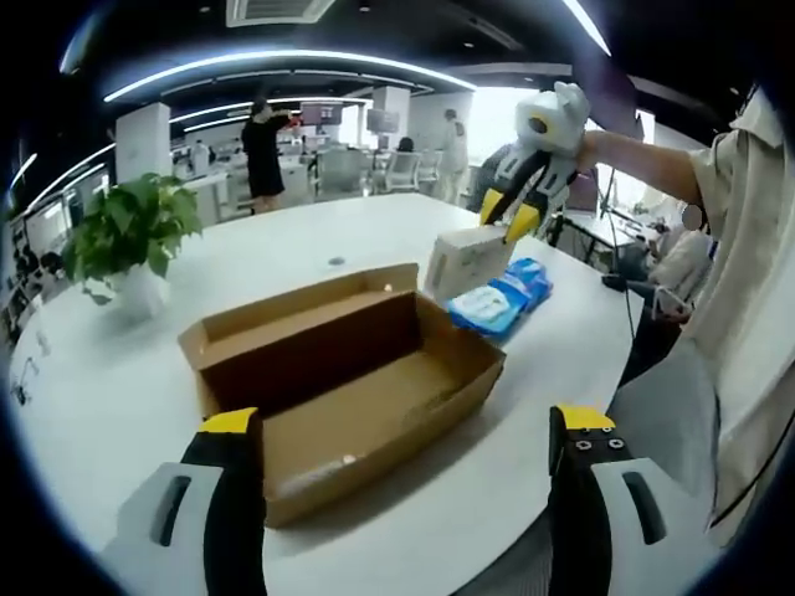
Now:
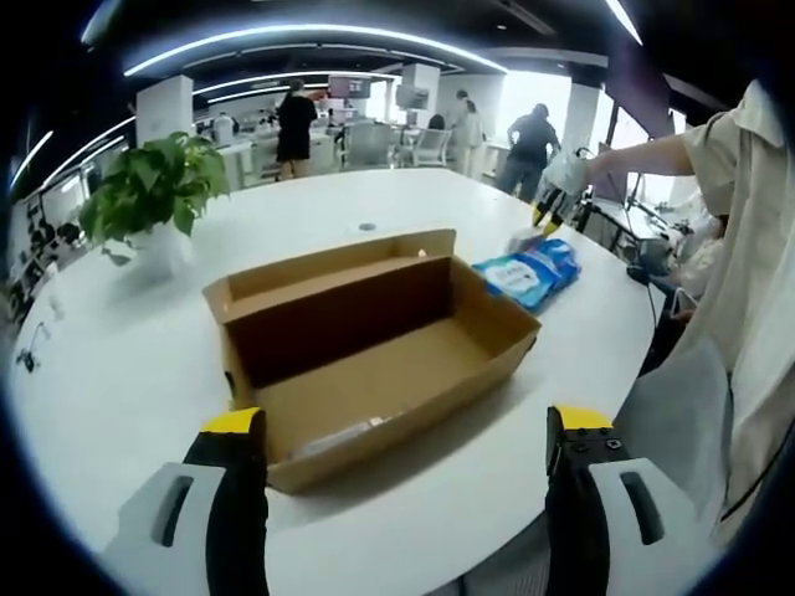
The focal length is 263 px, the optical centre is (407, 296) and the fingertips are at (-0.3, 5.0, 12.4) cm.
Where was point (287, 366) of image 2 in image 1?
[264, 407]
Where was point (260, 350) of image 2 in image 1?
[236, 394]
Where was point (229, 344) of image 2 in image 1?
[205, 390]
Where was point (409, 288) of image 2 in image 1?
[377, 324]
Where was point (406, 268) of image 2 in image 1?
[373, 306]
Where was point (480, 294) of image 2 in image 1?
[445, 327]
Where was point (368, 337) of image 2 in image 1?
[340, 374]
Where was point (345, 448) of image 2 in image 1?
[318, 487]
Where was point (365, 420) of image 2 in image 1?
[340, 458]
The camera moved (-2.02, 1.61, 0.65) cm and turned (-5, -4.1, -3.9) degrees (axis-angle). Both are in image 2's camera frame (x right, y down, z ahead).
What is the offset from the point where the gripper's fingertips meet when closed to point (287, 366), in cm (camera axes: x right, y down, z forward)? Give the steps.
Match in image 1: (264, 407)
Lens distortion: too large to triangulate
Estimated depth ≈ 27.5 cm
Right of the camera ≈ -13.9 cm
Down from the camera ≈ 8.2 cm
From the fingertips = (right, down, depth) − fingertips = (-13.9, 8.2, 27.5) − (-0.3, 5.0, 12.4) = (-13.6, 3.2, 15.1) cm
Between the fingers? no
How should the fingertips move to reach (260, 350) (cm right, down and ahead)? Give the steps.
Match in image 1: (236, 394)
Lens distortion: too large to triangulate
Estimated depth ≈ 24.5 cm
Right of the camera ≈ -15.7 cm
Down from the camera ≈ 5.8 cm
From the fingertips = (right, down, depth) − fingertips = (-15.7, 5.8, 24.5) − (-0.3, 5.0, 12.4) = (-15.4, 0.8, 12.1) cm
Between the fingers? no
